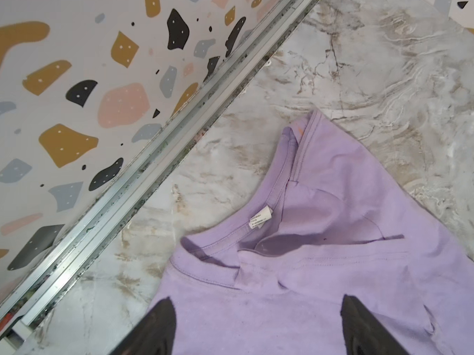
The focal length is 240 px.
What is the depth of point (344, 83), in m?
0.32
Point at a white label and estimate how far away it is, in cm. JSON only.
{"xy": [262, 216], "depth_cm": 26.8}
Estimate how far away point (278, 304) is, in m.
0.25
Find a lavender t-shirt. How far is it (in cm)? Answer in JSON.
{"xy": [255, 287], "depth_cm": 25.1}
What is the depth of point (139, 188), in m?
0.27
